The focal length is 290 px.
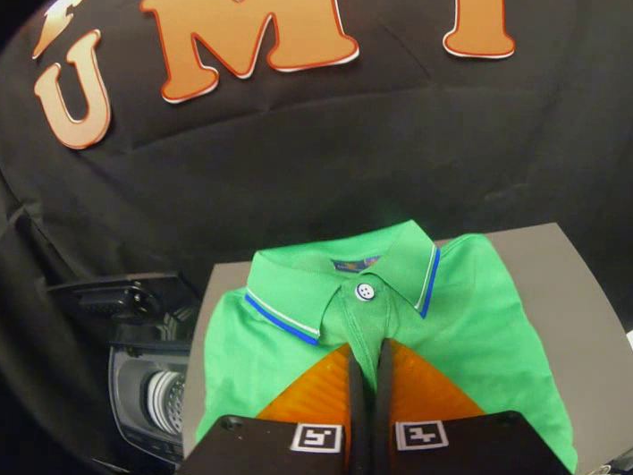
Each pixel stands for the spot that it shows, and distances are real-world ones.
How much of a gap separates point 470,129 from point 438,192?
0.18 metres

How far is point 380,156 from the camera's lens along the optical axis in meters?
0.53

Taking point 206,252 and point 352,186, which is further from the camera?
point 206,252

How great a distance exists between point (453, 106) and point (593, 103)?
0.38 metres

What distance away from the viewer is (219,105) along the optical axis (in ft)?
1.48

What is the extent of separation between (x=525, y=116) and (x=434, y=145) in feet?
0.71

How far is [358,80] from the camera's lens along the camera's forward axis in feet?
1.34

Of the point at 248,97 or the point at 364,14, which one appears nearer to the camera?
the point at 364,14

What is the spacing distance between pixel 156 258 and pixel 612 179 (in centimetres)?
142.3

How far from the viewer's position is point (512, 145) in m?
0.47

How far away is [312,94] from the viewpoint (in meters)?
0.44

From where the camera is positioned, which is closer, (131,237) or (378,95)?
(378,95)

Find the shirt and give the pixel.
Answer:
(489, 318)

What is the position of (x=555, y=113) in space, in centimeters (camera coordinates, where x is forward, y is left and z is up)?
(38.7, -48.6, 30.1)

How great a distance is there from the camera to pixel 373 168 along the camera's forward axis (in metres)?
0.55

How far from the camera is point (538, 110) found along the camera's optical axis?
394 millimetres

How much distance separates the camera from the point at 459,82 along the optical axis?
1.277 feet

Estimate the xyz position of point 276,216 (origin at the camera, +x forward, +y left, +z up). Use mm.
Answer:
(656, 92, 53)
